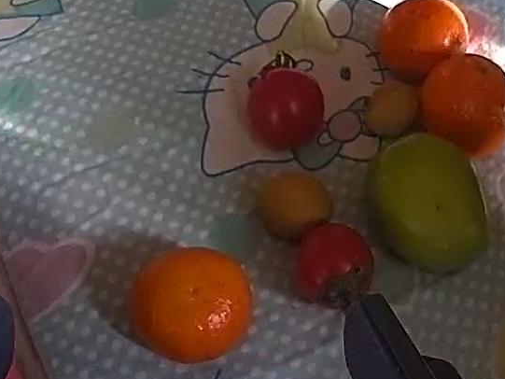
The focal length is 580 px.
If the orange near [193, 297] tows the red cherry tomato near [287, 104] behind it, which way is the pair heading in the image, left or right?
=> left
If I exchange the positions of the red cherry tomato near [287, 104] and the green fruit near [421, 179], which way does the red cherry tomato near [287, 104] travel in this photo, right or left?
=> right
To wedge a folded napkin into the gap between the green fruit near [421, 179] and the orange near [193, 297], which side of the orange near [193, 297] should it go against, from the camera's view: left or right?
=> right
